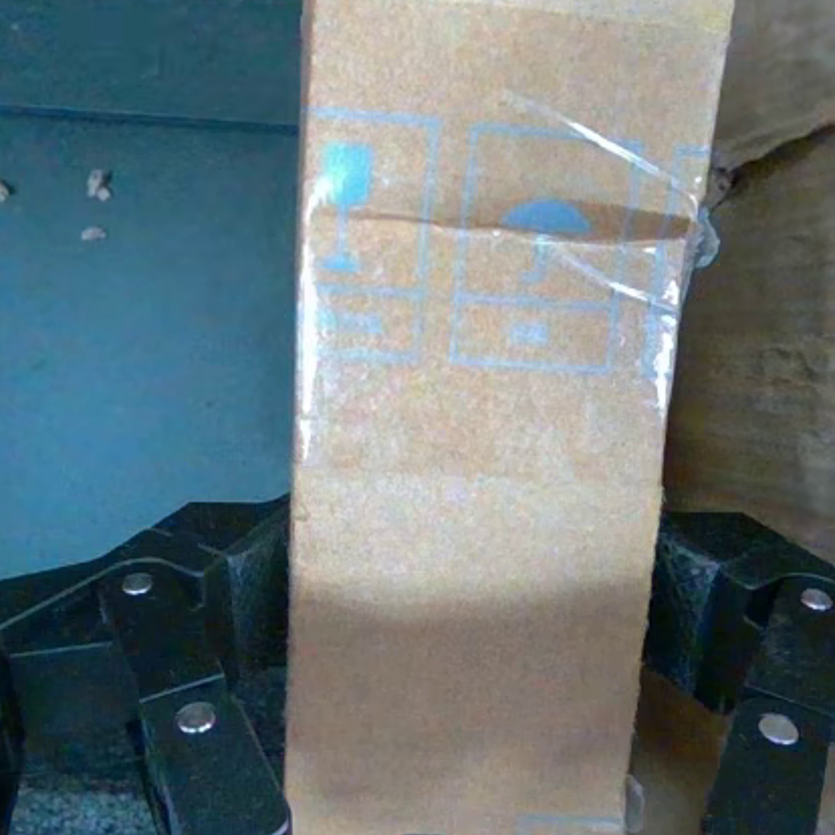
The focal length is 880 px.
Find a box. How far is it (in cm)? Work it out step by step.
Location: (491, 448)
Endpoints: (297, 393), (666, 403)
Span in the image = √((666 − 297)² + (403 − 393)²) = 369 px
Real span ≈ 5.0 cm
Distance from the camera = focal length × real span ÷ span in the image = 880 × 5.0 ÷ 369 = 11.9 cm
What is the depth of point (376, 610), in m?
0.123
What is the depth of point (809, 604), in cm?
10.8
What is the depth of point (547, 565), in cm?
12.3
